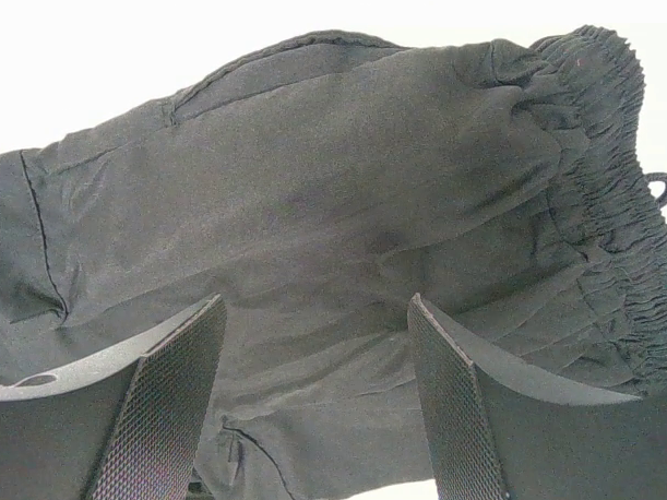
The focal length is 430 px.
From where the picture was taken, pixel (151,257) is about 0.229 m away.
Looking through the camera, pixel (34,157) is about 0.233 m away.
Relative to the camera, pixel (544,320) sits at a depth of 0.227 m.
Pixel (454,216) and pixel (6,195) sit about 0.248 m from each other.
